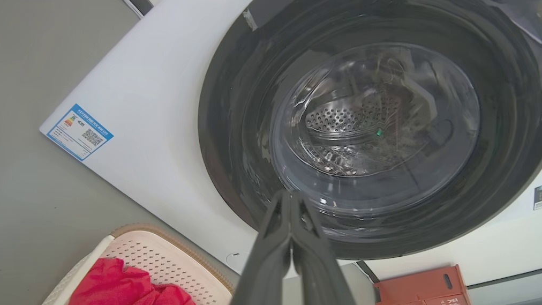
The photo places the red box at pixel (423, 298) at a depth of one hundred twenty-two centimetres.
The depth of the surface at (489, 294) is one hundred forty-three centimetres.
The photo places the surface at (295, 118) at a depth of thirty-eight centimetres.
